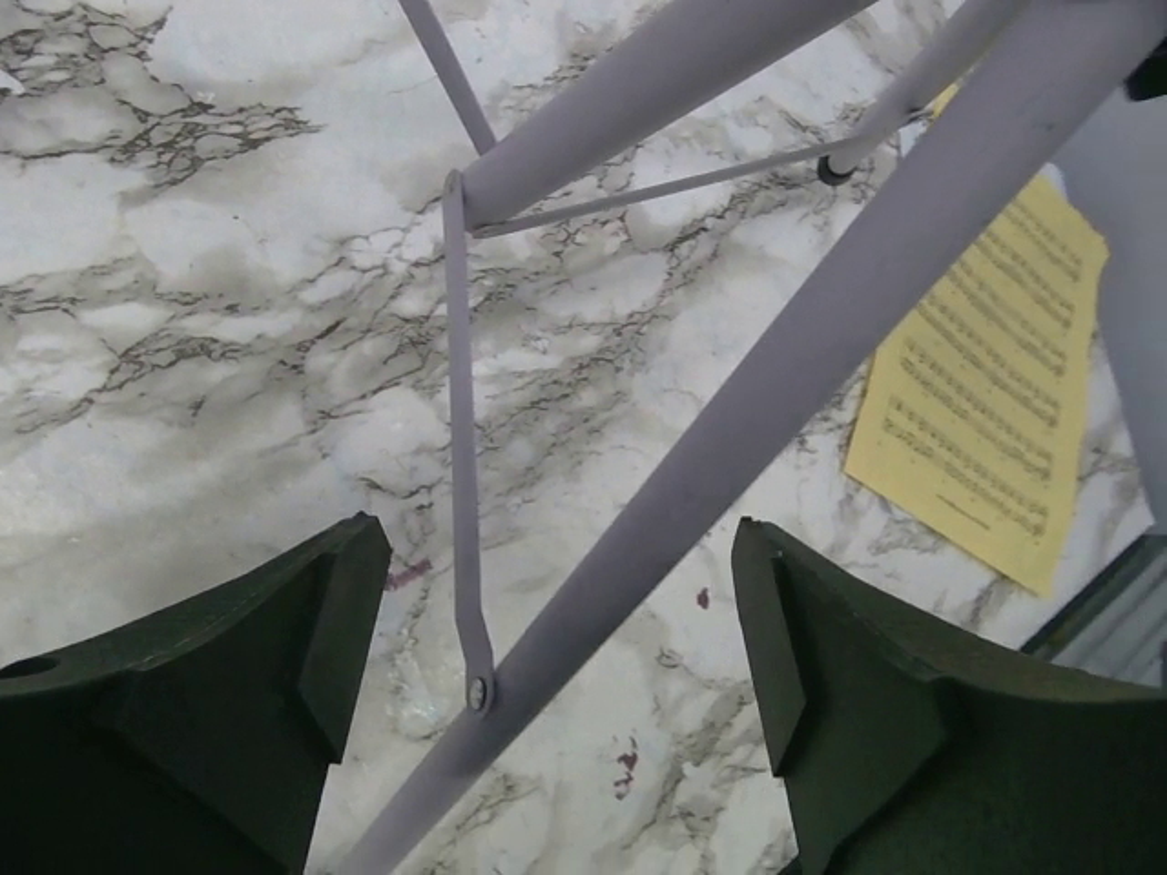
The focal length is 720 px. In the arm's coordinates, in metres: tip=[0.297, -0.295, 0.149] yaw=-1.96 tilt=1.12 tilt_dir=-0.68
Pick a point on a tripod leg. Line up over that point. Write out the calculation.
Tripod leg: pixel (1067, 53)
Spot straight below the gripper: (557, 536)
Error right in the picture ~ 0.006 m
Error up in the picture ~ 0.047 m
Picture right, in the arm's axes = (cos(yaw), sin(yaw)) = (cos(-1.96), sin(-1.96)) = (-0.379, -0.925)
Picture up, in the arm's axes = (-sin(yaw), cos(yaw)) = (0.925, -0.379)
Move = error right * picture right + error up * picture up = 0.006 * (-0.379, -0.925) + 0.047 * (0.925, -0.379) = (0.041, -0.023) m
Target = tip + move = (0.297, -0.295) + (0.041, -0.023) = (0.338, -0.318) m
Length of the move = sqrt(0.041**2 + (-0.023)**2) = 0.047 m
Lined up before moving (within 0.02 m)? 0.047 >= 0.02, so no
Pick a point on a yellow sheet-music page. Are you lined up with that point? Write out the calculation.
Yellow sheet-music page: pixel (970, 427)
Spot straight below the gripper: (557, 536)
Error right in the picture ~ 0.367 m
Error up in the picture ~ 0.079 m
Picture right, in the arm's axes = (cos(yaw), sin(yaw)) = (cos(-1.96), sin(-1.96)) = (-0.379, -0.925)
Picture up, in the arm's axes = (-sin(yaw), cos(yaw)) = (0.925, -0.379)
Move = error right * picture right + error up * picture up = 0.367 * (-0.379, -0.925) + 0.079 * (0.925, -0.379) = (-0.066, -0.369) m
Target = tip + move = (0.297, -0.295) + (-0.066, -0.369) = (0.231, -0.664) m
Length of the move = sqrt((-0.066)**2 + (-0.369)**2) = 0.375 m
Lined up (within 0.02 m)? 0.375 >= 0.02, so no
